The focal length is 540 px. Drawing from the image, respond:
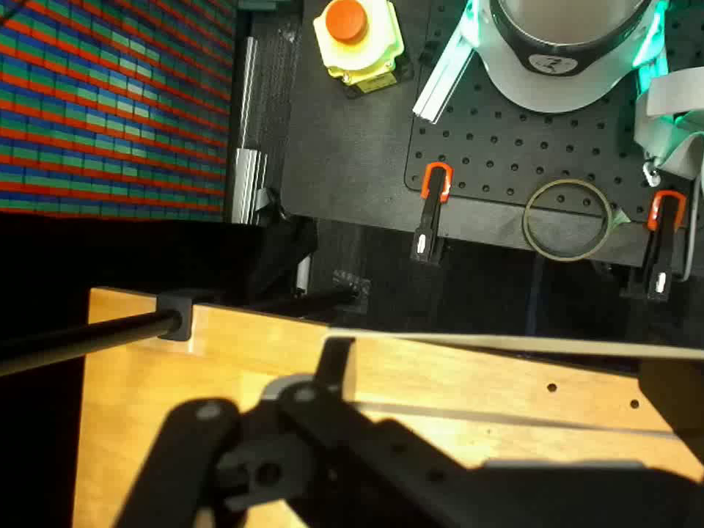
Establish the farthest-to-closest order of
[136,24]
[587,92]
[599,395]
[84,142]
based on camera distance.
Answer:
[136,24] → [84,142] → [599,395] → [587,92]

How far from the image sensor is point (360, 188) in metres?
0.61

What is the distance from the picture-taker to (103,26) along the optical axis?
1.05 meters

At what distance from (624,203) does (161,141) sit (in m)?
1.06

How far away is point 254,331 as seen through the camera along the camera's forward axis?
25.67 inches

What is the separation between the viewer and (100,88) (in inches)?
41.97

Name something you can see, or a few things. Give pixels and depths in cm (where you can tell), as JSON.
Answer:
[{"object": "dark side bench", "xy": [351, 160], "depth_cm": 61.2}, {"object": "tape roll", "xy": [532, 243], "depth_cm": 53.5}, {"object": "rubber band", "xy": [513, 341]}, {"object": "red button", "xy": [346, 19]}]

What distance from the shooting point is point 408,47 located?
0.58 m

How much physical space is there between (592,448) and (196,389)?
46.4 cm

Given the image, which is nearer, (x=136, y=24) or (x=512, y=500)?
(x=512, y=500)

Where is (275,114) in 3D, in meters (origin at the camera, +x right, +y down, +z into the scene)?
(-0.224, -0.445, 1.623)

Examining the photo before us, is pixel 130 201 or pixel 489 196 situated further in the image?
pixel 130 201

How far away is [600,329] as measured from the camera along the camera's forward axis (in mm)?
1373

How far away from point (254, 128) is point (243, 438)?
1.62m

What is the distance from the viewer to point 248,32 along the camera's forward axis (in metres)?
1.59

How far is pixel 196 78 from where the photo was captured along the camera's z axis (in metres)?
1.37

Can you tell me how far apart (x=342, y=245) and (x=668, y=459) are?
3.826ft

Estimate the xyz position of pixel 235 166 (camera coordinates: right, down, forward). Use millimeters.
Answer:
(-339, -289, 1626)
